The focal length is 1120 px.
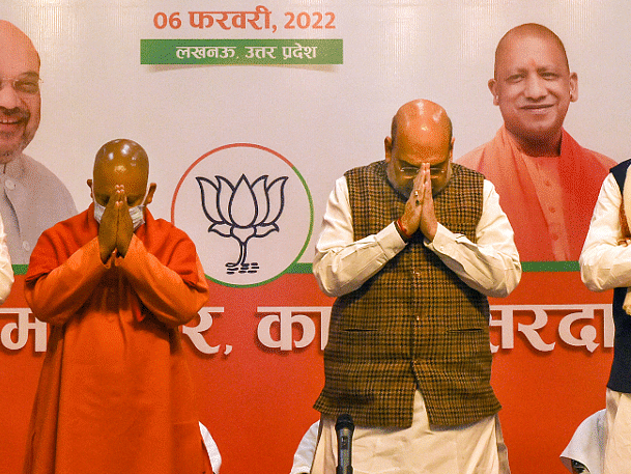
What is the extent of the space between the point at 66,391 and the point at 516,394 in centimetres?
214

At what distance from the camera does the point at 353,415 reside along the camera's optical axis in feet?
12.1

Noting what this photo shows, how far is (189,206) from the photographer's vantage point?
192 inches

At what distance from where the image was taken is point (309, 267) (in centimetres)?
490

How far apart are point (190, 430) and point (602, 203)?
5.26 feet

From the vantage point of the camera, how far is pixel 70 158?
4837 millimetres

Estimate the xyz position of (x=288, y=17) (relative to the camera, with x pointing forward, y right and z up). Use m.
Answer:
(4.89, -0.12, 0.95)

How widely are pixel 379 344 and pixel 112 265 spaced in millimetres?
908

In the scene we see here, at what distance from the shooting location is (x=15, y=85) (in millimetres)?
4846

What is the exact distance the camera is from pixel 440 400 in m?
3.65

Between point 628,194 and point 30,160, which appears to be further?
point 30,160

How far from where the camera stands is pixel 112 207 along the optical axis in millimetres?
3513

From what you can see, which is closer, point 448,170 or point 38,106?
point 448,170

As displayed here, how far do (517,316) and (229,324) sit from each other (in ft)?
4.13

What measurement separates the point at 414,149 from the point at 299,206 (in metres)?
1.27

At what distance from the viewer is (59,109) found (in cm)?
485

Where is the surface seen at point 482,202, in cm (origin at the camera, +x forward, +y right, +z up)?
(382, 56, 12)

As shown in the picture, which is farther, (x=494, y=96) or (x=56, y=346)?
(x=494, y=96)

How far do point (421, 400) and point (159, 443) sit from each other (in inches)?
34.0

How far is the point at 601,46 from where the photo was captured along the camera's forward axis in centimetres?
488

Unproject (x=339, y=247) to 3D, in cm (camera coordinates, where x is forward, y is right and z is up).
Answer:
(374, 8, -3)
